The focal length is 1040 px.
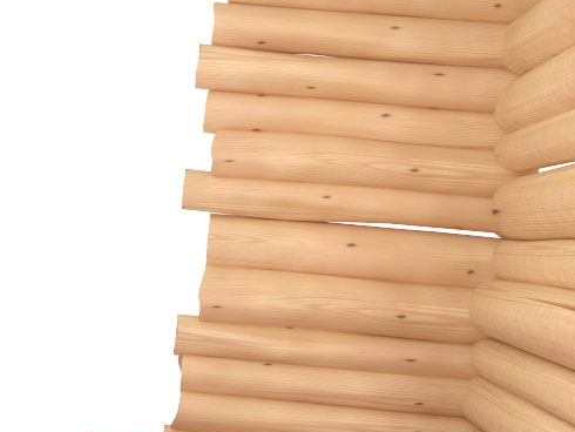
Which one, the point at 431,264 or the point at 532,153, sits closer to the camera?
the point at 532,153

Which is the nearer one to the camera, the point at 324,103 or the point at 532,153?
the point at 532,153

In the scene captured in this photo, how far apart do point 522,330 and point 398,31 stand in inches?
108

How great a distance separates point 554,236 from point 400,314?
5.06 ft

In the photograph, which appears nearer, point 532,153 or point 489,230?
point 532,153

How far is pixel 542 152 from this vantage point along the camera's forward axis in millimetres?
7197

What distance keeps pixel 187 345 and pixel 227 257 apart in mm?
773

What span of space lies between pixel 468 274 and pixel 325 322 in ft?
3.90

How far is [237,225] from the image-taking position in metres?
8.33

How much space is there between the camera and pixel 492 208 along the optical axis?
8.37m

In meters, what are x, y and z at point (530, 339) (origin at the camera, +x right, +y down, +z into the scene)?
(1.49, 0.77, 6.56)

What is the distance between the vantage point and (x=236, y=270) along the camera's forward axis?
8.31 metres

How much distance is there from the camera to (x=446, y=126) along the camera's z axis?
8.35 m

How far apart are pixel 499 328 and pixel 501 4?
103 inches

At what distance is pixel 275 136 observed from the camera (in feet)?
27.2

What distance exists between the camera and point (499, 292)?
7.56 m

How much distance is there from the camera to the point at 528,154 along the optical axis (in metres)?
7.53

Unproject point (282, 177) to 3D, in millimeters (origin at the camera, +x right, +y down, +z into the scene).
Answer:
(-46, -300, 8322)

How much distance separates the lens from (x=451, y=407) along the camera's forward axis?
8342 mm

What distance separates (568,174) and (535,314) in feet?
2.91

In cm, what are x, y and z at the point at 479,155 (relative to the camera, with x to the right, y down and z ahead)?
(149, -47, 836)
